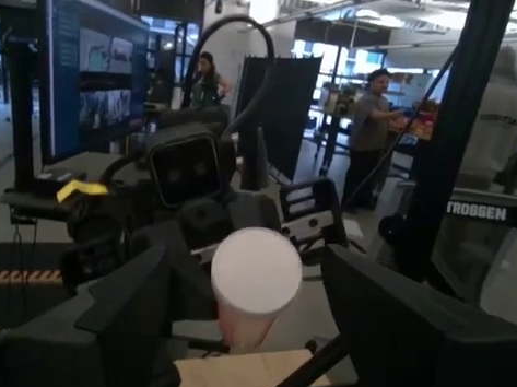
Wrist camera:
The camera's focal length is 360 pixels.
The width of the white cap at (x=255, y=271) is 23mm.
